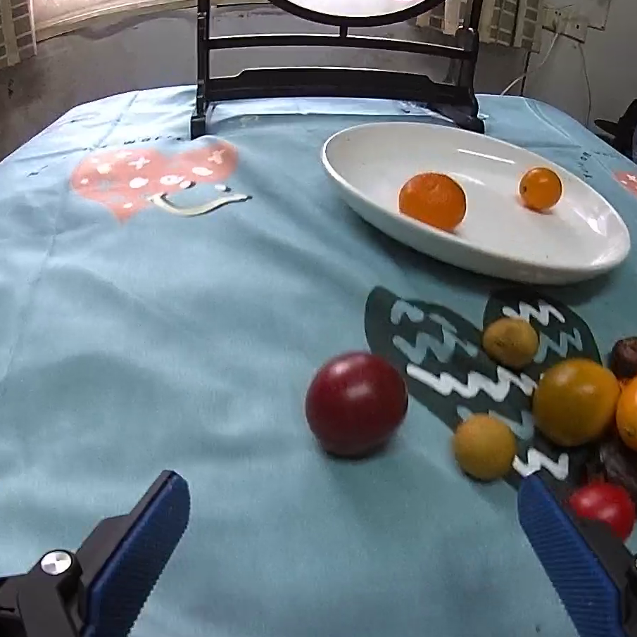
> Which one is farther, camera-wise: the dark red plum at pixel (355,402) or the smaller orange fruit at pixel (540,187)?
the smaller orange fruit
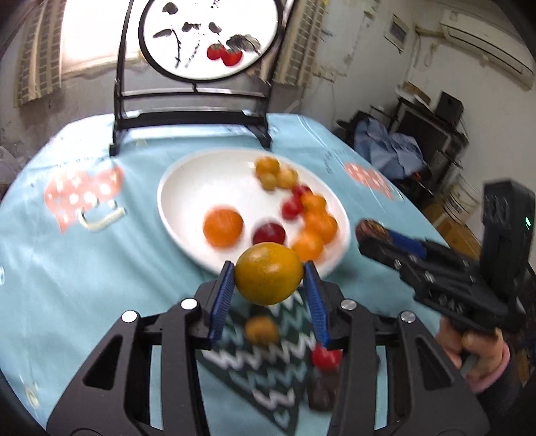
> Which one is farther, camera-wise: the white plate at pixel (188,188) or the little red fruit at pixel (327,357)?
the white plate
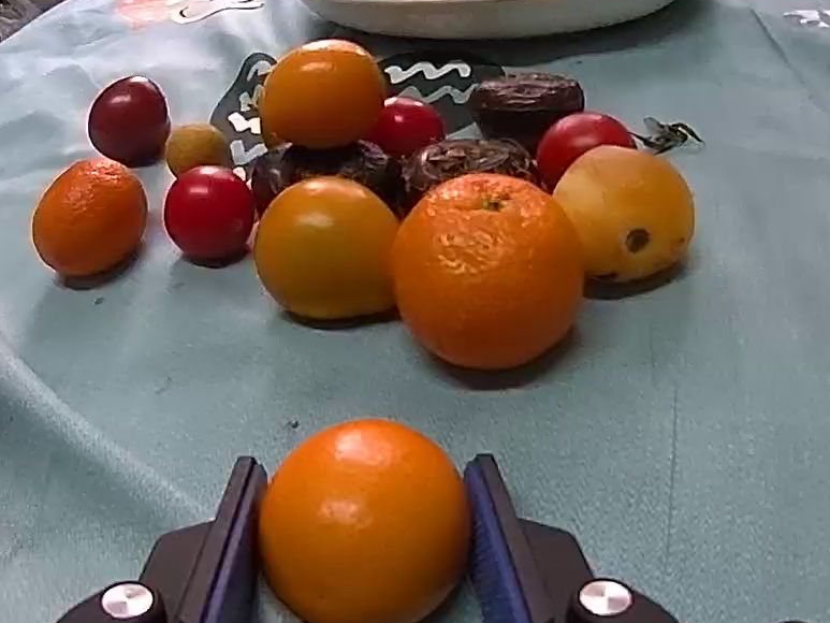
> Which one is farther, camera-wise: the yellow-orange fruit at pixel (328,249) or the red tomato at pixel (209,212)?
the red tomato
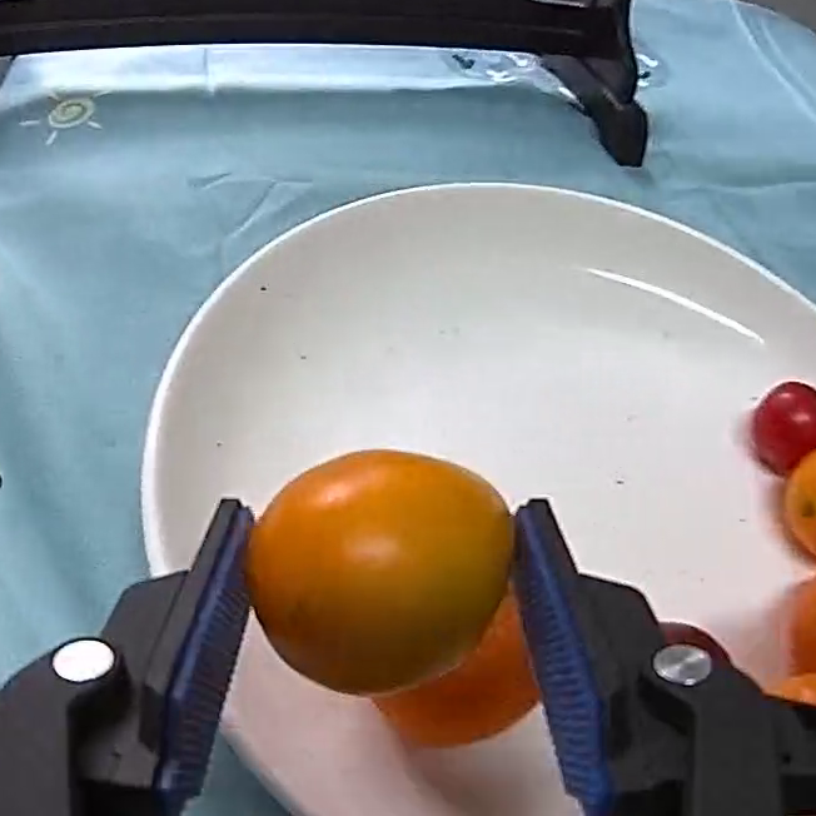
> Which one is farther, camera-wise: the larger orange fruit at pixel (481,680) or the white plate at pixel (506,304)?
the white plate
